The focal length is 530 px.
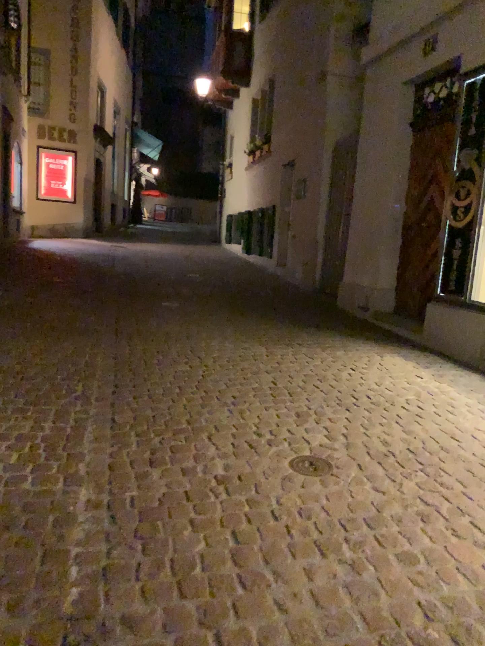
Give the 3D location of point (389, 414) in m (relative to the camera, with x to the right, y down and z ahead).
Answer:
(0.86, 0.57, 3.10)

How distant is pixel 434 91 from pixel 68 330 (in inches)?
151

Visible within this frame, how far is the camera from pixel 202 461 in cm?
244

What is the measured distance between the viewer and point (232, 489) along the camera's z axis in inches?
87.0

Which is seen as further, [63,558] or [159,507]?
[159,507]

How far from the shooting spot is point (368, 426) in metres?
2.90

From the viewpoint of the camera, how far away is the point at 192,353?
4.12 meters

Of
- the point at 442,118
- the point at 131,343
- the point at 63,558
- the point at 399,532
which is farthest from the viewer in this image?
the point at 442,118

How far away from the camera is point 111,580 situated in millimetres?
1670

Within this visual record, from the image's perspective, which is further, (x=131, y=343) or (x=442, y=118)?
(x=442, y=118)

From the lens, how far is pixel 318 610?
5.17ft

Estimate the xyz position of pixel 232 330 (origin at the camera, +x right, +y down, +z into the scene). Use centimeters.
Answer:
(-8, 13, 485)

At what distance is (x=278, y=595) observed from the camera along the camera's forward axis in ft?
5.34

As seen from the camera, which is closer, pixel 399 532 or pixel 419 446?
pixel 399 532

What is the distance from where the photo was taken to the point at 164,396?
3.23m

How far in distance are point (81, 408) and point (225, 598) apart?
1.63 meters

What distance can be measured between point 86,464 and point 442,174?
382 centimetres

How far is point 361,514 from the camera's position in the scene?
81.2 inches

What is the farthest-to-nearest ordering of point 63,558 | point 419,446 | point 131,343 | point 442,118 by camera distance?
point 442,118
point 131,343
point 419,446
point 63,558

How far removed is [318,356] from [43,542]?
9.01 ft

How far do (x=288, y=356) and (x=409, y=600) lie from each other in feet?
8.53

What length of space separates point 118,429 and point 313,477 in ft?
3.42

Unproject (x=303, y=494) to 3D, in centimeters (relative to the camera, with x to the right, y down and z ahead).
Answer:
(25, 73, 219)
